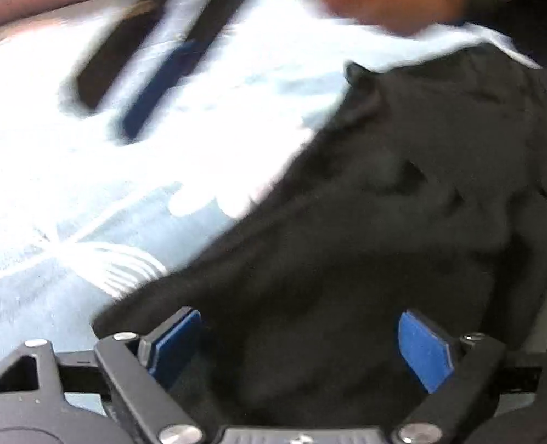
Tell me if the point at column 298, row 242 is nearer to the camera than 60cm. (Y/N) Y
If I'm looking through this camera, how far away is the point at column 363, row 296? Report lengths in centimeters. roughly 20.9cm
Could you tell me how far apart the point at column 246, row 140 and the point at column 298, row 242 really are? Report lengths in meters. roughly 0.132m
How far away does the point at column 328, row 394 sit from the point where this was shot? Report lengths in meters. roughly 0.168m
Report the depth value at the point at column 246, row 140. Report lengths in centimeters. roughly 33.4cm
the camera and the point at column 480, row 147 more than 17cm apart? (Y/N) Y
